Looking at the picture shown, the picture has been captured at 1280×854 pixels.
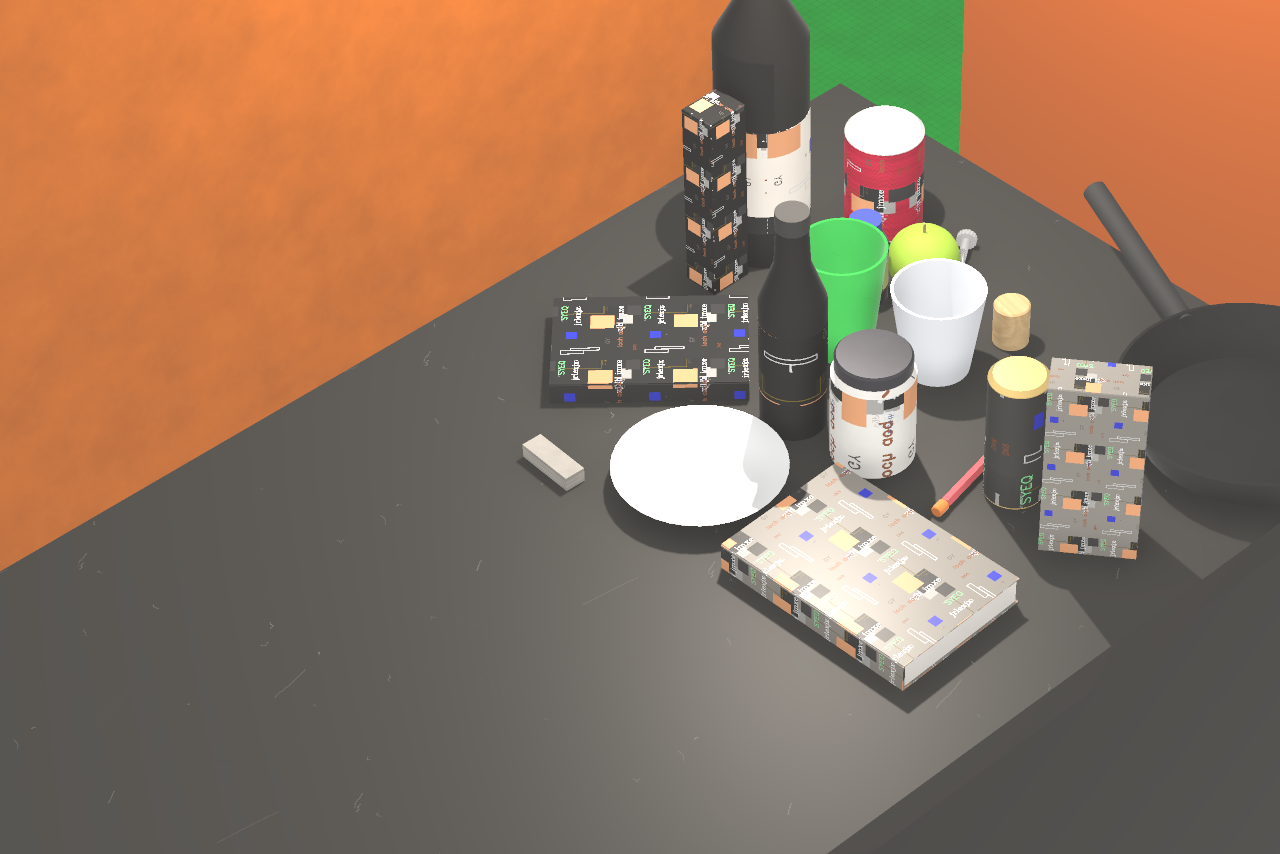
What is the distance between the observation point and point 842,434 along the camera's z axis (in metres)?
2.916

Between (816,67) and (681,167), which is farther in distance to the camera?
(816,67)

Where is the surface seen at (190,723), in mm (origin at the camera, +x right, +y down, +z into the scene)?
(-363, 239, 2754)

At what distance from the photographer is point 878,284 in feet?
9.850

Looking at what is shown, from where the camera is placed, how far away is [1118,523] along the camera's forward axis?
2.832 metres

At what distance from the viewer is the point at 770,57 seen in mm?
3006

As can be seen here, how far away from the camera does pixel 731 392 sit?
3.018m

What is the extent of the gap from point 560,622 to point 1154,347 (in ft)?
1.966

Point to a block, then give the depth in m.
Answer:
(553, 462), 2.951 m

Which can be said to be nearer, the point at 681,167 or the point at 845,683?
the point at 845,683

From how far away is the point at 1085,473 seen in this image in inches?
110.31

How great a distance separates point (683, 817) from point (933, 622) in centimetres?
27.5

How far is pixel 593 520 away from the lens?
2.915 m

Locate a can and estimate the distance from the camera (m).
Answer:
(1015, 432), 2.843 m

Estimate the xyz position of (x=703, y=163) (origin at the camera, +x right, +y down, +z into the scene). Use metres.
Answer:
(0.057, -0.235, 3.041)

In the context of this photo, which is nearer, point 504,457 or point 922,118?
point 504,457

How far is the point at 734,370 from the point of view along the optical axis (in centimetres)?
302.2

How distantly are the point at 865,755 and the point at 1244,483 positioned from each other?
1.376 feet

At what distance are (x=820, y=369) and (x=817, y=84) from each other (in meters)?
1.835
